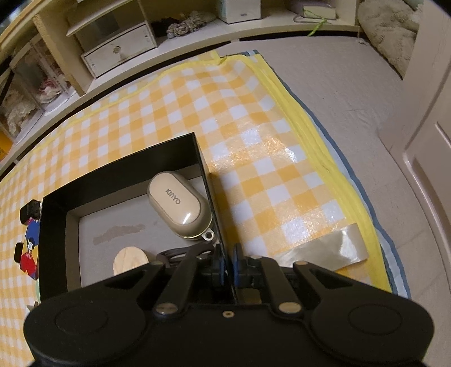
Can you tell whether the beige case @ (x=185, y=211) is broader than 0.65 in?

yes

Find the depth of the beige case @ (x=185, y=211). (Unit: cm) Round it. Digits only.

17

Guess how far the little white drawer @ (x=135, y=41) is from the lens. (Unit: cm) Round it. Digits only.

34

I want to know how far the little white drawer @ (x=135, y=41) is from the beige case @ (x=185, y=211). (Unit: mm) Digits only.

427

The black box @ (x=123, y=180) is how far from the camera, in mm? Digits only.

194

